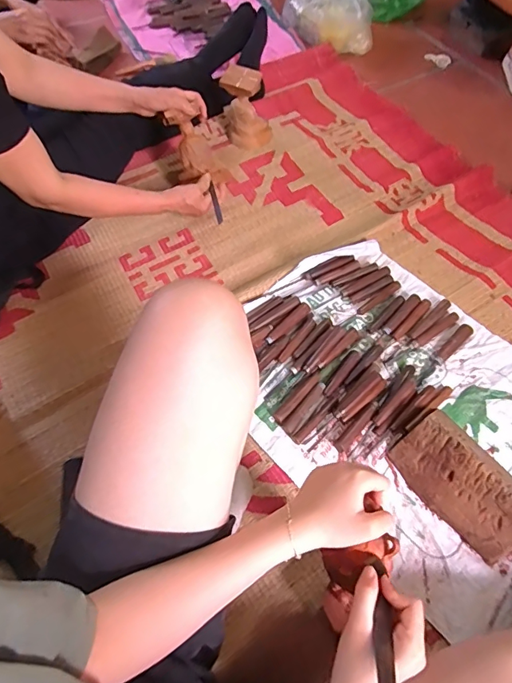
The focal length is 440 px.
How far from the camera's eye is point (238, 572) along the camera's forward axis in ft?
1.350

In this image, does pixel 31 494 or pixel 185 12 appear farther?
pixel 185 12

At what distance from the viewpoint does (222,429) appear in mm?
417

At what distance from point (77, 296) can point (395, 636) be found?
777 mm

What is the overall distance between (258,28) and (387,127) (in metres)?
0.431

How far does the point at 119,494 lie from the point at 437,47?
1584mm

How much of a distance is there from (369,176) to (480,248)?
1.057 ft

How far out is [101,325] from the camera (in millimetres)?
845

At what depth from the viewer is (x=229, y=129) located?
1.151 meters

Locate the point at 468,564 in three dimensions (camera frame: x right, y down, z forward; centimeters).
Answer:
(31.1, 32.5, 64.4)

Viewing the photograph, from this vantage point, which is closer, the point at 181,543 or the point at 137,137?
the point at 181,543

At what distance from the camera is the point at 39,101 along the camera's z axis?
32.64 inches

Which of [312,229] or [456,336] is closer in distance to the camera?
[456,336]

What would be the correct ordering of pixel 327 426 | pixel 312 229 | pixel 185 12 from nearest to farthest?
pixel 327 426
pixel 312 229
pixel 185 12

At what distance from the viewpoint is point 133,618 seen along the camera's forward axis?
371 millimetres

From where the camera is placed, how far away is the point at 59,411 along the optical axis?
771mm

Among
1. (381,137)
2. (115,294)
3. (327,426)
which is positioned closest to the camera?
(327,426)

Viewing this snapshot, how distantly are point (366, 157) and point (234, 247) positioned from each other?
1.489 feet

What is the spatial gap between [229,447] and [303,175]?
83.5cm

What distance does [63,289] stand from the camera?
89.9 cm

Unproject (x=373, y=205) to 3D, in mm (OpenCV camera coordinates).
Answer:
(275, -316, 1011)

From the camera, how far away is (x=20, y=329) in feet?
2.783

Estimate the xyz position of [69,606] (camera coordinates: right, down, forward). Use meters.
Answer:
(-0.129, 0.183, 0.309)
